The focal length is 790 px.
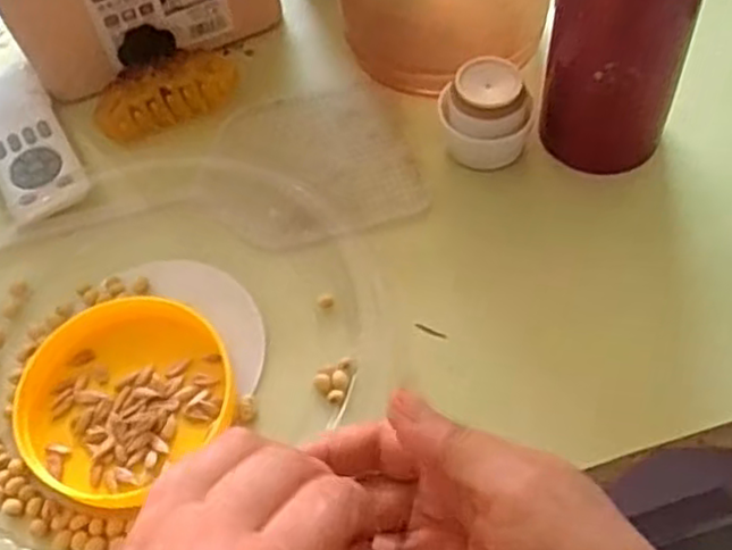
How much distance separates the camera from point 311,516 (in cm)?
24.8

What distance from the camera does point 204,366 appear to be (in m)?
0.39

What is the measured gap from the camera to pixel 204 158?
46.8 cm

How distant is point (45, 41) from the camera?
47.5 centimetres

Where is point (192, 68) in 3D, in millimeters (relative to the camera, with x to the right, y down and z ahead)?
(-103, -122, 473)

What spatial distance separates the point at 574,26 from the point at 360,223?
14.7 cm

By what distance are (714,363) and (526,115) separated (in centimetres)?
16.1

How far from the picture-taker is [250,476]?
264mm

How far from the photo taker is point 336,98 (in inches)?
19.46

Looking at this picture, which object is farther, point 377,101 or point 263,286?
point 377,101

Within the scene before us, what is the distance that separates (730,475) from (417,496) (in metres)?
0.51

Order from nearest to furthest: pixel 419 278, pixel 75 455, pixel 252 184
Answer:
1. pixel 75 455
2. pixel 419 278
3. pixel 252 184

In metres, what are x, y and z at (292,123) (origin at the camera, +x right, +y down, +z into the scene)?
(-0.045, -0.092, 0.482)

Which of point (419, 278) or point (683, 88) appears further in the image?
point (683, 88)

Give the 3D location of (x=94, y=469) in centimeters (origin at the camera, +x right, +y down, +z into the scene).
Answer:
(-12.3, 8.8, 36.2)

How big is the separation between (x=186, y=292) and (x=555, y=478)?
231 millimetres

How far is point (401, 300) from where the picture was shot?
1.320 feet

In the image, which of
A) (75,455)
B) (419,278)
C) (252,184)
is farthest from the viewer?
(252,184)

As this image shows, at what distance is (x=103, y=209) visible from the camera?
0.45 m

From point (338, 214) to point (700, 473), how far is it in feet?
1.54

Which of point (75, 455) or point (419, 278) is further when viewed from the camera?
point (419, 278)

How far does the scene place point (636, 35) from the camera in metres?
0.37

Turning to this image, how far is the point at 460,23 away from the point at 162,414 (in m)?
0.30
